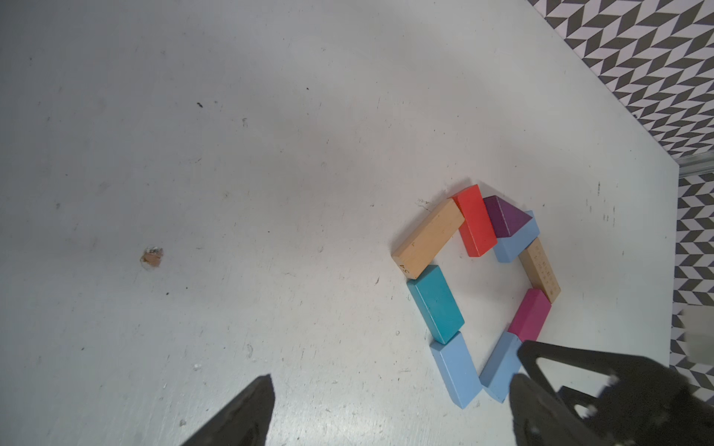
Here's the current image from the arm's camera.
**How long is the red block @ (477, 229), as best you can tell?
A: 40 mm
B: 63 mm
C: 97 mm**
B

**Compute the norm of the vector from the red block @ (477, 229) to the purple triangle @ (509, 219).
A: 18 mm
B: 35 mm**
B

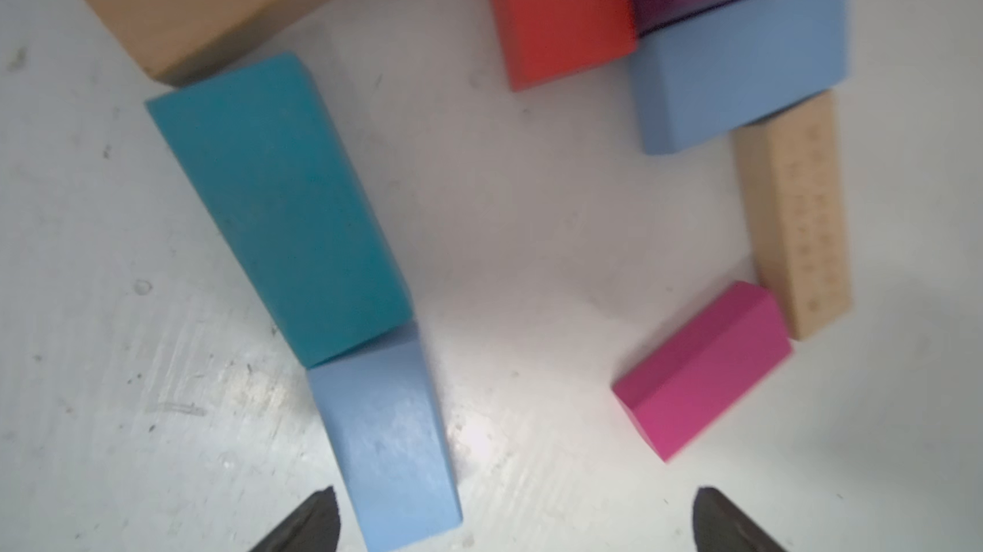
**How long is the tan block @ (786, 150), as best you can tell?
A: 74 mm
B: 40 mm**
A

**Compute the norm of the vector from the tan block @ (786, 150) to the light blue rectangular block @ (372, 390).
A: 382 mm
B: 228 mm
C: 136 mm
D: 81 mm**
C

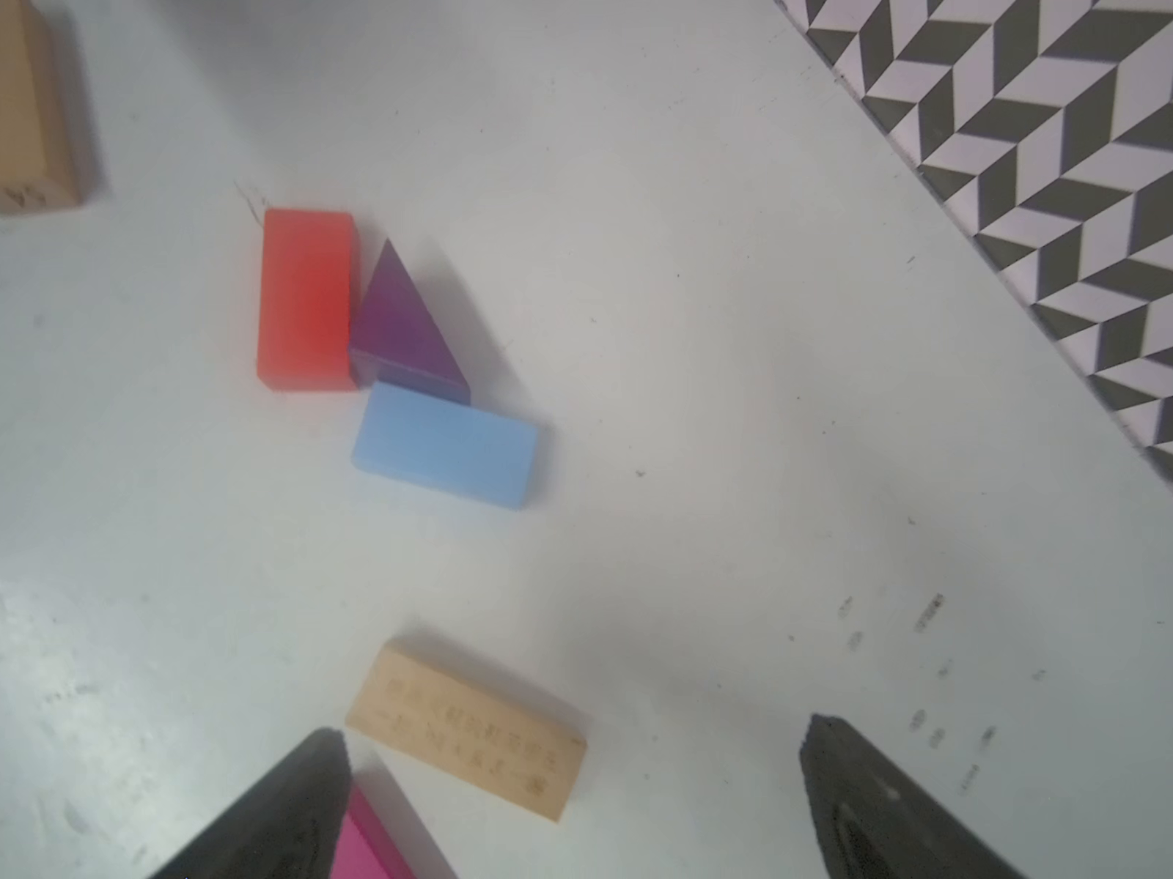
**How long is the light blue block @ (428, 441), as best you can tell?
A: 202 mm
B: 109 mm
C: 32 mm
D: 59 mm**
D

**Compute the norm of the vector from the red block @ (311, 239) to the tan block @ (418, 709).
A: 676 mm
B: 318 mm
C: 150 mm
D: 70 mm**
C

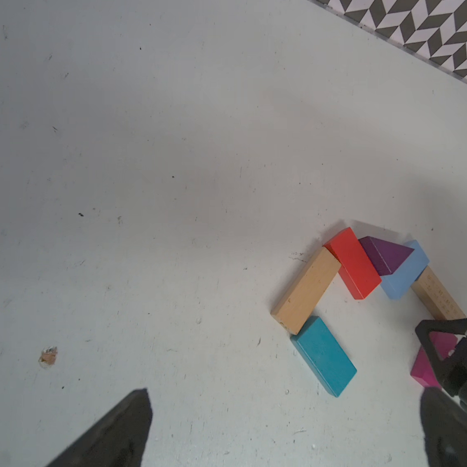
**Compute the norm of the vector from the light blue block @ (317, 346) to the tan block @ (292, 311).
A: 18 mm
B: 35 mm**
B

